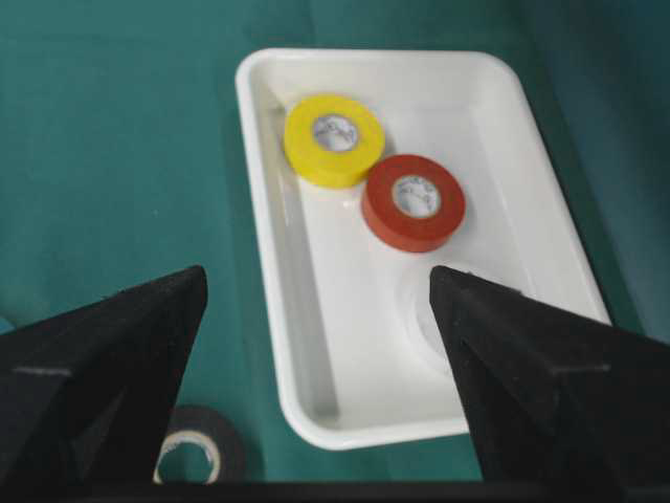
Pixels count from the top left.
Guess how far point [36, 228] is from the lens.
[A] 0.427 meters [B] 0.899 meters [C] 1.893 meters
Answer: A
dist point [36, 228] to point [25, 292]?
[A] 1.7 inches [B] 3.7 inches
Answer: A
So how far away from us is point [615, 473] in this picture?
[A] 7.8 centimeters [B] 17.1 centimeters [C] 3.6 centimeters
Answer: A
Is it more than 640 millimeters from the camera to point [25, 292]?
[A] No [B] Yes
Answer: A
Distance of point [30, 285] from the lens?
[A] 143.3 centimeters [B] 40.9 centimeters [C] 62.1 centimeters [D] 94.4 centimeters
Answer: B
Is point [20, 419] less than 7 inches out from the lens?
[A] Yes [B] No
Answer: A
